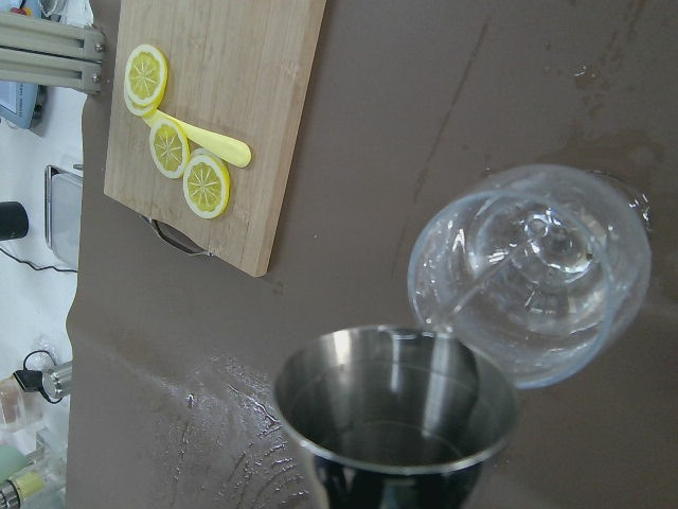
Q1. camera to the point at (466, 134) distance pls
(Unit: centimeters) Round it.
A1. 34

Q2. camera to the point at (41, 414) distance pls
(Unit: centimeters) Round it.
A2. 103

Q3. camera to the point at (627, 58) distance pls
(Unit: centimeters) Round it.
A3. 28

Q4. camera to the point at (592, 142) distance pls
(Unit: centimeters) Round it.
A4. 30

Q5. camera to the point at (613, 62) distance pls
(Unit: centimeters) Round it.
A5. 29

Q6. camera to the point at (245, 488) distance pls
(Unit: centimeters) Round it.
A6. 54

